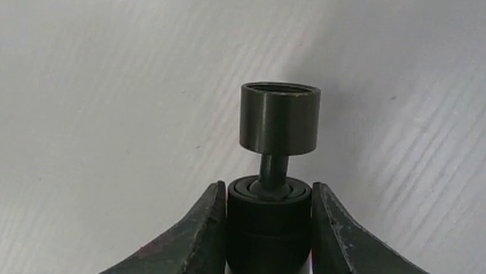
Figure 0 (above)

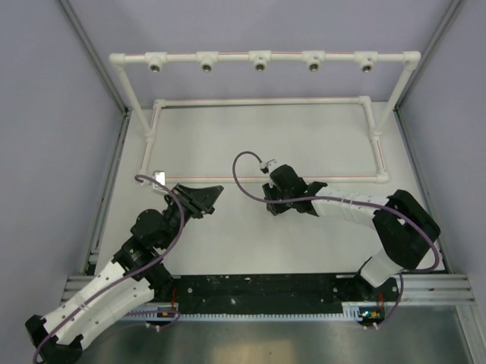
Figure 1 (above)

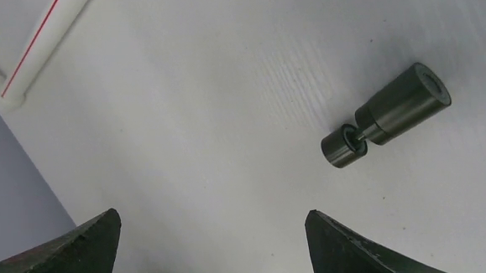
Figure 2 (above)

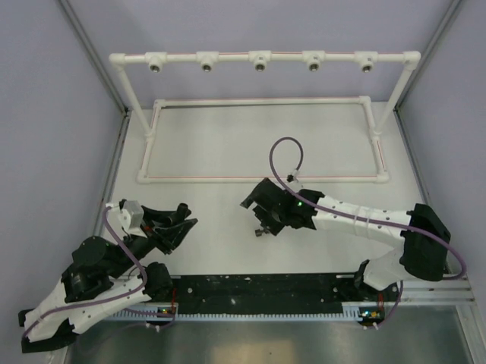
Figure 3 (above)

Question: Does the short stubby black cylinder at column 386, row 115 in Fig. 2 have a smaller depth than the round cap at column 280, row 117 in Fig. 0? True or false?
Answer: false

